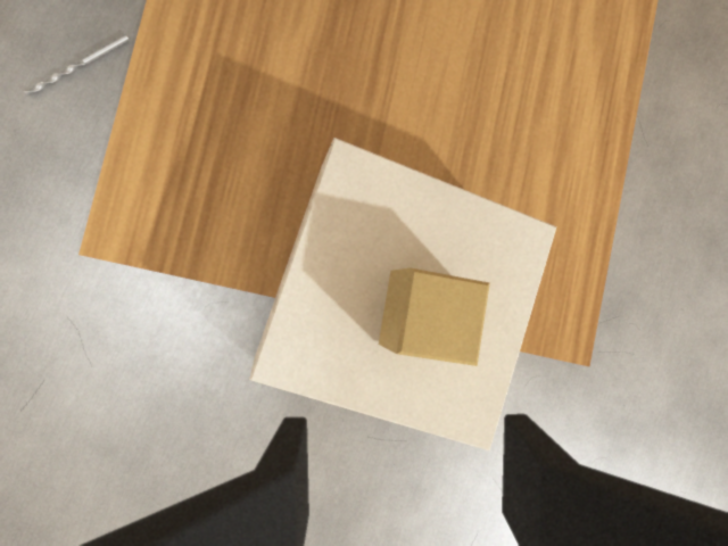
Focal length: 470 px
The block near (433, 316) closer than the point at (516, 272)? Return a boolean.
true
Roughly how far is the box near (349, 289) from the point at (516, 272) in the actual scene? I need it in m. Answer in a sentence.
The direct distance between the box near (349, 289) and the point at (516, 272) works out to 0.077 m.
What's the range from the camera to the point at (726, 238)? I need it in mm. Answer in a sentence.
The camera is separated from the point at (726, 238) by 301 mm.
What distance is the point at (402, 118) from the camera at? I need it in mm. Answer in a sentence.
The point at (402, 118) lies at roughly 260 mm from the camera.
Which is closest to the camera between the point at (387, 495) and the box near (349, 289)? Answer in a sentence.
In the depth comparison of the point at (387, 495) and the box near (349, 289), the closer one is the box near (349, 289).
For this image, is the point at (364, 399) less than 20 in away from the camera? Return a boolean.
true
